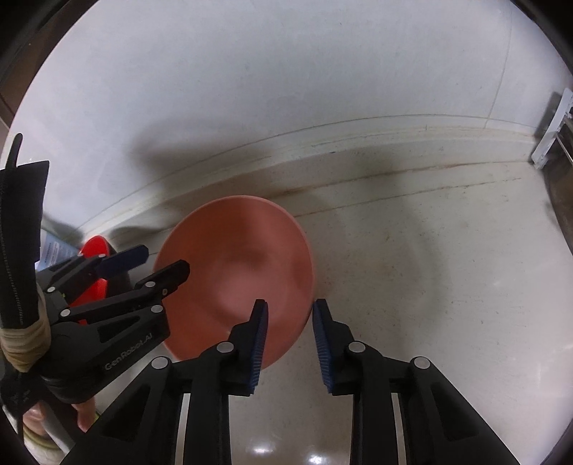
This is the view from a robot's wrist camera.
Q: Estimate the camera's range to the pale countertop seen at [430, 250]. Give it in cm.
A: Around 16.7 cm.
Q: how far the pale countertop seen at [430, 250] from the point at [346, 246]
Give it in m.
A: The distance is about 0.078 m.
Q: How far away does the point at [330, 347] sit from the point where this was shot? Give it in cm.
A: Approximately 7.9 cm.
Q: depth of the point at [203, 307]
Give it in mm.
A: It's roughly 172 mm from the lens.
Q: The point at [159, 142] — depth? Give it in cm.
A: Around 15.2 cm.
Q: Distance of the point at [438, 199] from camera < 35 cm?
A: yep
